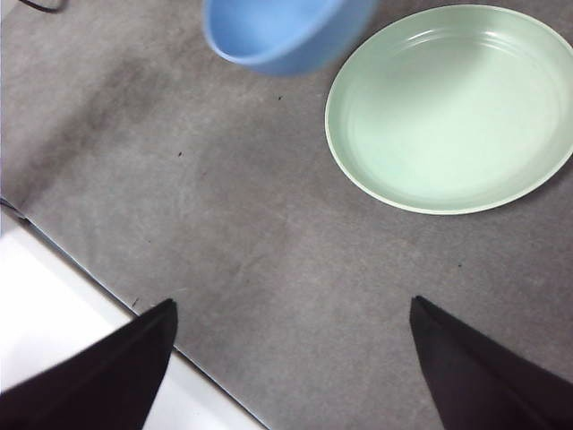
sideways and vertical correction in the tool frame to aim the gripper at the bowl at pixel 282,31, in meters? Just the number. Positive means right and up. (-0.010, 0.093)
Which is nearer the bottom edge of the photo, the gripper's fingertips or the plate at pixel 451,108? the gripper's fingertips
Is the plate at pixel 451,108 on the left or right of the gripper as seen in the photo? right
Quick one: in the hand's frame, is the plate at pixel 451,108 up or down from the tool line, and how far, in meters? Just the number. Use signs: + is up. 0.030
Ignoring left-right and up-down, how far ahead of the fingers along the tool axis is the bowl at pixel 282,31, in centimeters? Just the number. 30.2
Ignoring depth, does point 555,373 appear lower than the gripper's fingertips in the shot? yes
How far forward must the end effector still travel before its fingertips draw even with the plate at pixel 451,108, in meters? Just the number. 0.257
